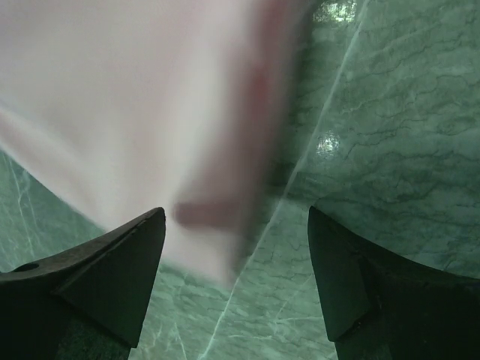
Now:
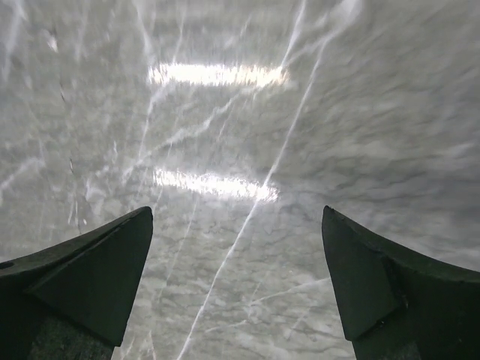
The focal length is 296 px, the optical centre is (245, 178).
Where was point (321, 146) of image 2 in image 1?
[373, 135]
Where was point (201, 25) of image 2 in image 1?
out of view
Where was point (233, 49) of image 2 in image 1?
out of view
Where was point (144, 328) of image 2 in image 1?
[169, 319]
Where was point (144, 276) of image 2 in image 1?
[162, 271]
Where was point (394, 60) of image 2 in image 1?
out of view
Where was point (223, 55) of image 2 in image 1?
out of view
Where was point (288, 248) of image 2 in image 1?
hidden
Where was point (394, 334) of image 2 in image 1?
on the gripper
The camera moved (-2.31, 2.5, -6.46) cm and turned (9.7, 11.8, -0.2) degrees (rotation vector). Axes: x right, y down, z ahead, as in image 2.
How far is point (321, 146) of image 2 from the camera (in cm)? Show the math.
Same point in image 1: (373, 135)
Lens distortion: small
Corrected for the turn = (373, 135) rotated by (-9.7, -11.8, 0.2) degrees = (305, 187)
Shift in y = 187 - 146 = 41 px
Pixels from centre = 187 - 178 = 9 px
Depth = (focal length × move down - pixels from centre × move ahead) / shift = (296 × 2.5 - 9 × (-6.46)) / 41 = (740 - (-58.14)) / 41 = 798.14 / 41 = 19.5 cm
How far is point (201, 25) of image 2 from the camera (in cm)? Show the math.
Same point in image 1: out of view, so can't triangulate
Estimated depth ≈ 19.9 cm
